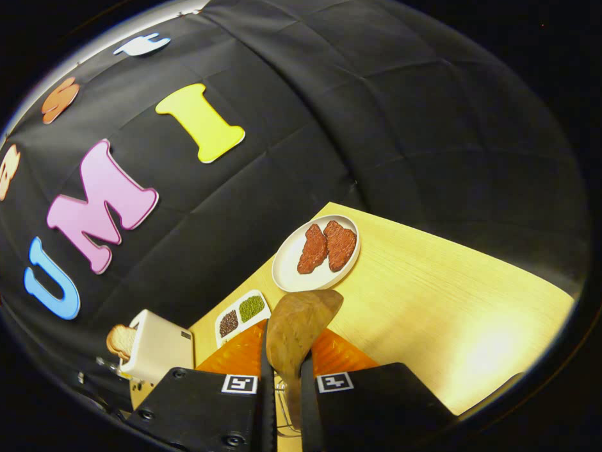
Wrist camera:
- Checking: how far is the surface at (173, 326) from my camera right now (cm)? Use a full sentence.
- The surface at (173, 326) has a depth from the camera of 38.9 cm.
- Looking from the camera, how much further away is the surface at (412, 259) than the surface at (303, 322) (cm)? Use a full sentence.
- Relative to the camera, the surface at (412, 259) is deeper than the surface at (303, 322) by 20.2 cm.
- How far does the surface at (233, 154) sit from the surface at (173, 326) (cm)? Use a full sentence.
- The actual distance between the surface at (173, 326) and the surface at (233, 154) is close to 58.2 cm.
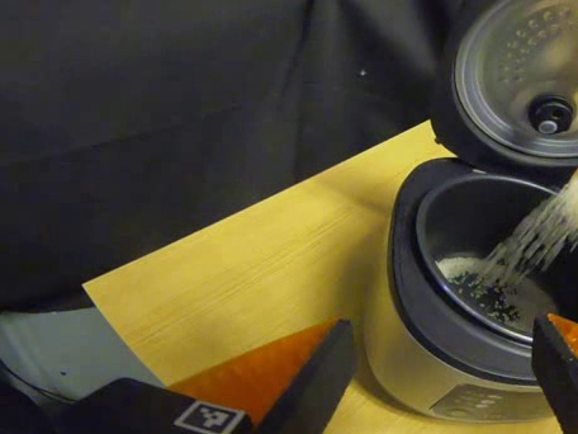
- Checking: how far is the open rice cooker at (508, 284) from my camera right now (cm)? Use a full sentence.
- The open rice cooker at (508, 284) has a depth from the camera of 36.4 cm.
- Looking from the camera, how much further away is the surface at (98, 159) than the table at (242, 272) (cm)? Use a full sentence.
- Relative to the camera, the surface at (98, 159) is deeper than the table at (242, 272) by 31.3 cm.
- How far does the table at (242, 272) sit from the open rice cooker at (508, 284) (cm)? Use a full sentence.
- The actual distance between the open rice cooker at (508, 284) and the table at (242, 272) is close to 27.3 cm.
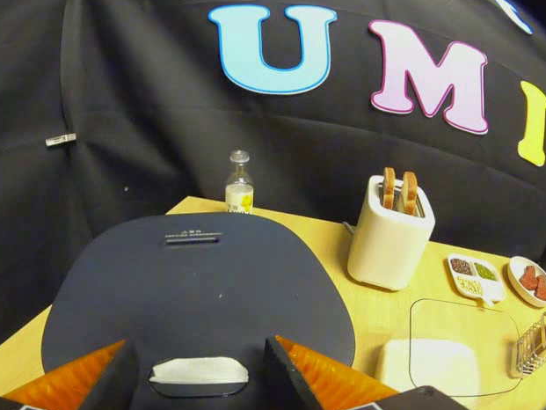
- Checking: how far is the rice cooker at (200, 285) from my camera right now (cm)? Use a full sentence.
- The rice cooker at (200, 285) has a depth from the camera of 18.1 cm.
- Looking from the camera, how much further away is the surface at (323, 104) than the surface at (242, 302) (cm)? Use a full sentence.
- Relative to the camera, the surface at (323, 104) is deeper than the surface at (242, 302) by 48.3 cm.
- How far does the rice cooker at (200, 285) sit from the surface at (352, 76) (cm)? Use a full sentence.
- The actual distance between the surface at (352, 76) and the rice cooker at (200, 285) is close to 66.2 cm.
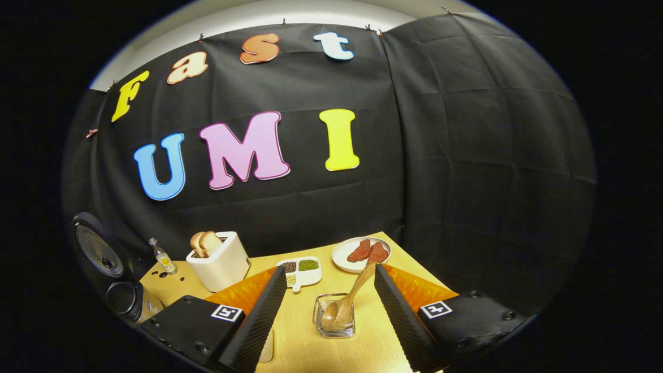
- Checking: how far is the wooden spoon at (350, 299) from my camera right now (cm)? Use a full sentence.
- The wooden spoon at (350, 299) has a depth from the camera of 27.3 cm.
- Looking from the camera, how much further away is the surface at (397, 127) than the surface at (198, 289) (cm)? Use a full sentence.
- Relative to the camera, the surface at (397, 127) is deeper than the surface at (198, 289) by 53.7 cm.
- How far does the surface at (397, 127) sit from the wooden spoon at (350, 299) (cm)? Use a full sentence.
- The actual distance between the wooden spoon at (350, 299) and the surface at (397, 127) is close to 96.6 cm.
